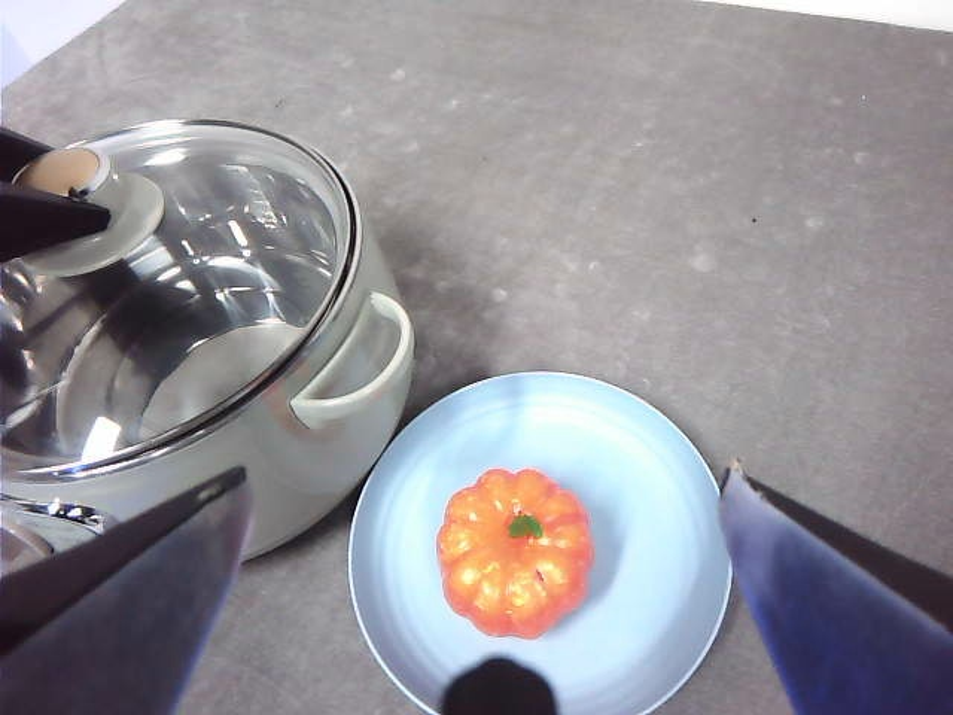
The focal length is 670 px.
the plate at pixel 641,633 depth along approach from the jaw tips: 15 centimeters
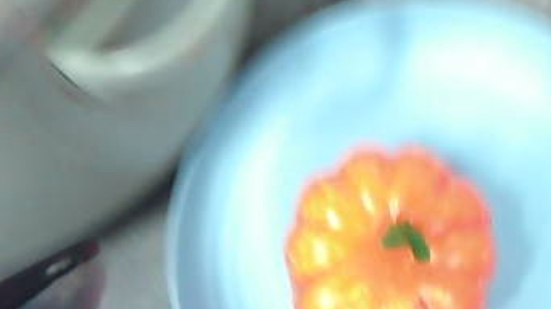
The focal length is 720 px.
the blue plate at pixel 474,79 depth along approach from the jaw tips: 19 centimeters
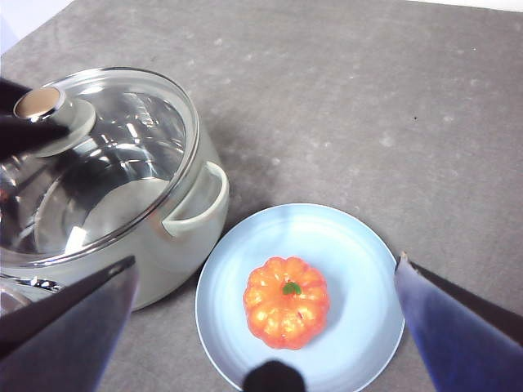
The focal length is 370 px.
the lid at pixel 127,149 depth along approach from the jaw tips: 32 centimeters
